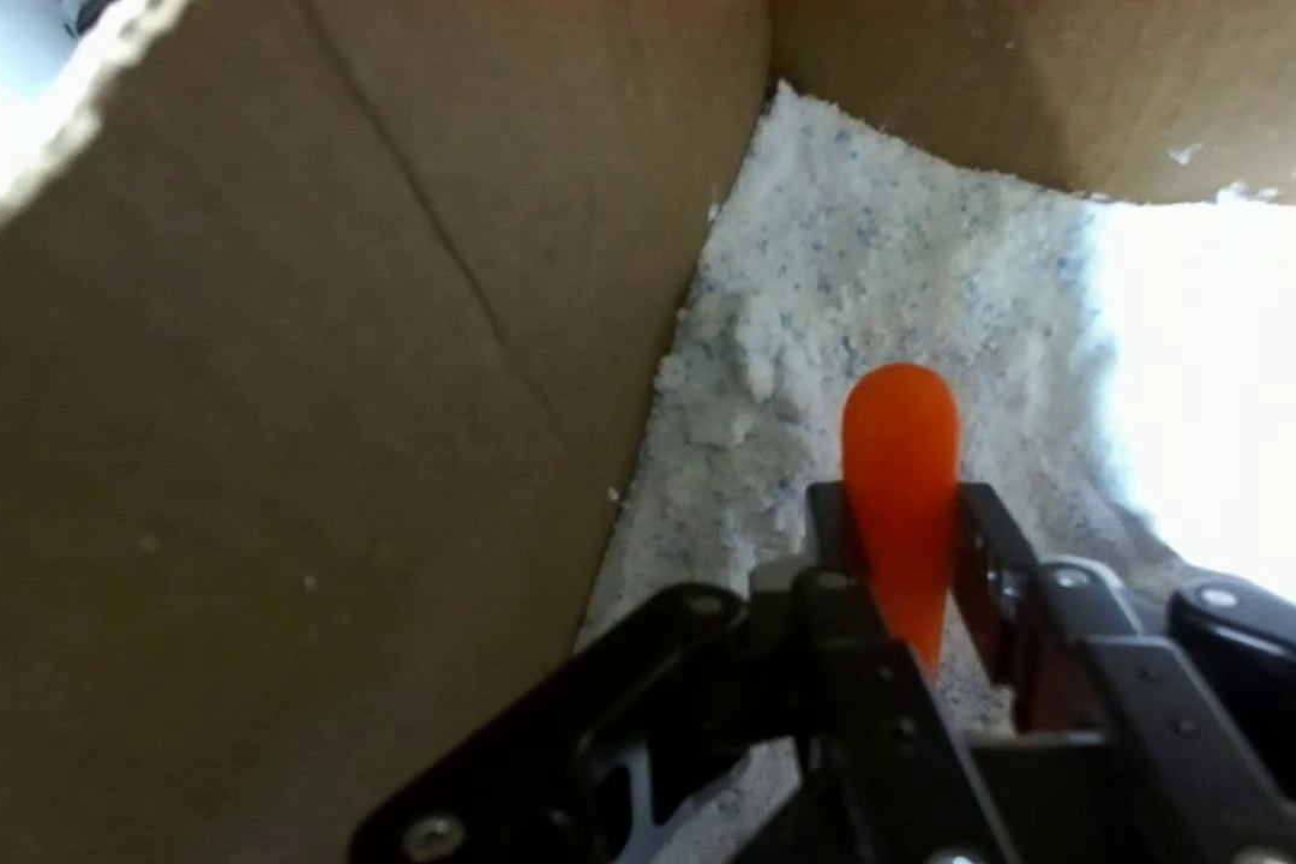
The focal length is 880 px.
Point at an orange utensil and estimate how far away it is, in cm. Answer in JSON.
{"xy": [901, 420], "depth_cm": 15.4}
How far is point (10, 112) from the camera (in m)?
0.51
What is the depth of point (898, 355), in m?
0.18
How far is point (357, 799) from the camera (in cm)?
11.7
